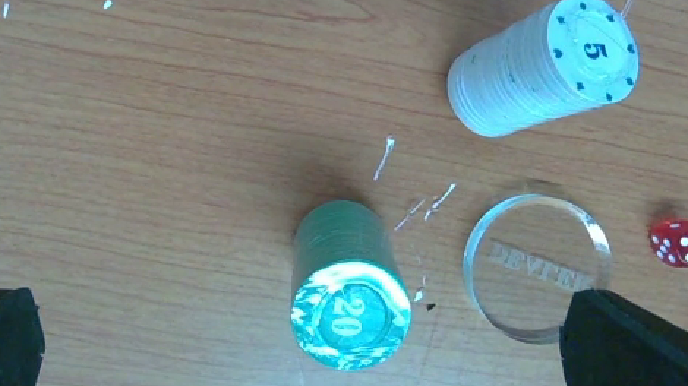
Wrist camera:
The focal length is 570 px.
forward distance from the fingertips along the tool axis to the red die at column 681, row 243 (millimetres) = 118
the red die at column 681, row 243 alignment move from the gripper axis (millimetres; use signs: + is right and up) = +155, -72
